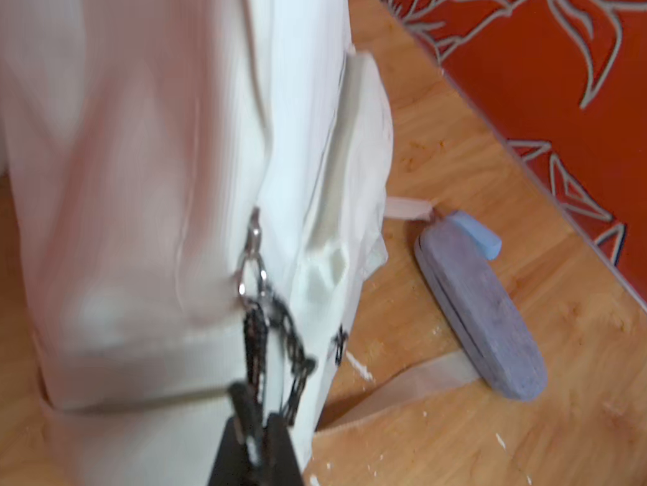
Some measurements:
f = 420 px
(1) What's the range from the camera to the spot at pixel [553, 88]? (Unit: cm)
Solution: About 62.7cm from the camera.
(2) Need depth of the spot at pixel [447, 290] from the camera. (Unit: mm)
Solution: 428mm or so.
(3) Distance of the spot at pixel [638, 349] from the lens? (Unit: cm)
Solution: About 54.7cm.
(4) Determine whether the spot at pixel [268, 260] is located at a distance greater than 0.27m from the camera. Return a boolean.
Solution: false
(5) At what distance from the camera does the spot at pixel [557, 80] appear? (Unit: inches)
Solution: Its depth is about 24.4in.
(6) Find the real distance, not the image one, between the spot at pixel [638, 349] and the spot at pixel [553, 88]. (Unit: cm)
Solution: The distance is about 32.1cm.
